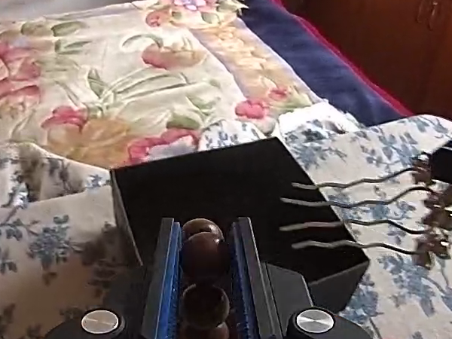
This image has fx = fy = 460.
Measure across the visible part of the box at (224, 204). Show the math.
True span: about 16.3 cm
Edge pixels: (111, 176), (351, 237)
Span in pixels = sqrt((351 - 111)^2 + (237 - 176)^2) = 248 px
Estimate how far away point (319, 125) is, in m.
0.926
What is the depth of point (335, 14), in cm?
184.8
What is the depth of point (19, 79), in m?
1.038
